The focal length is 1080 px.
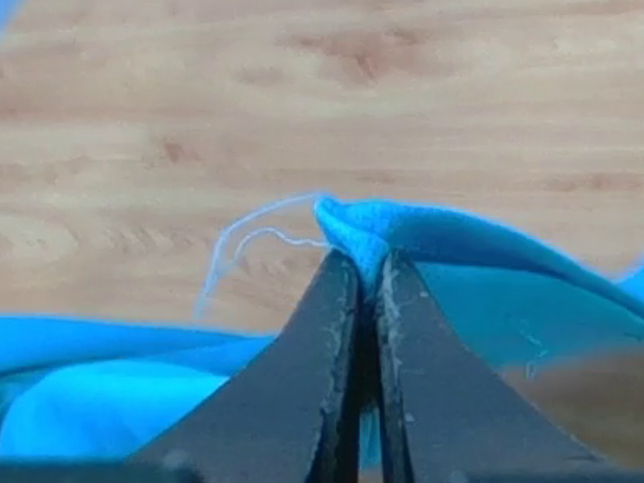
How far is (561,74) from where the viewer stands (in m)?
0.678

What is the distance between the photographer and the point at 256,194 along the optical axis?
2.413 feet

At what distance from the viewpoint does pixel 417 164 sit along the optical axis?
0.689 metres

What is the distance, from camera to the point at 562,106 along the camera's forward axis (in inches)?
26.09

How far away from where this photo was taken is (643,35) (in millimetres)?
667

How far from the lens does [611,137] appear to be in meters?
0.634

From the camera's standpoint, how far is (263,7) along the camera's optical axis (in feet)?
2.796

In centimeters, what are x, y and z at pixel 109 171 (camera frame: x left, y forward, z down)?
(15.7, 81.6, -5.4)

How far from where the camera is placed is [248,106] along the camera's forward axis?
2.599 ft

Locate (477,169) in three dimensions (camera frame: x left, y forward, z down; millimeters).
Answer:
(-97, 663, -45)

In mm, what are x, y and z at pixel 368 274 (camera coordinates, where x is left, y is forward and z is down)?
(-7, 148, 4)

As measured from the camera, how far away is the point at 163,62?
868 mm
